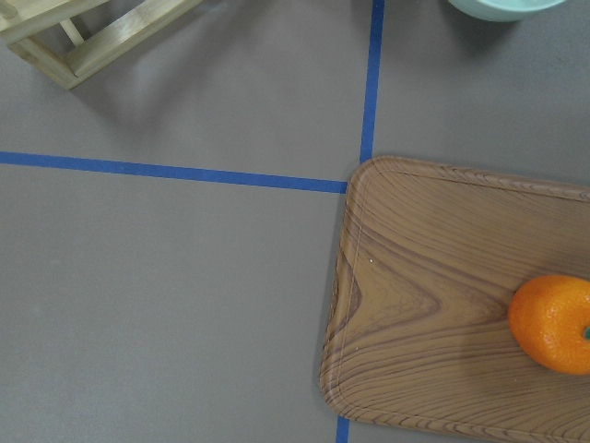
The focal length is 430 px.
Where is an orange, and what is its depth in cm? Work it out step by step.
Location: (552, 323)
Edges: (548, 275), (548, 368)
Span in pixels = 368 - 275 = 93 px
True span ≈ 6.7 cm
Distance from the camera = focal length · true span / span in pixels = 430 · 6.7 / 93 = 31.0 cm
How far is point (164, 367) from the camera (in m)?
0.351
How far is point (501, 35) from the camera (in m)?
0.364
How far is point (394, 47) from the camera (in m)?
0.363
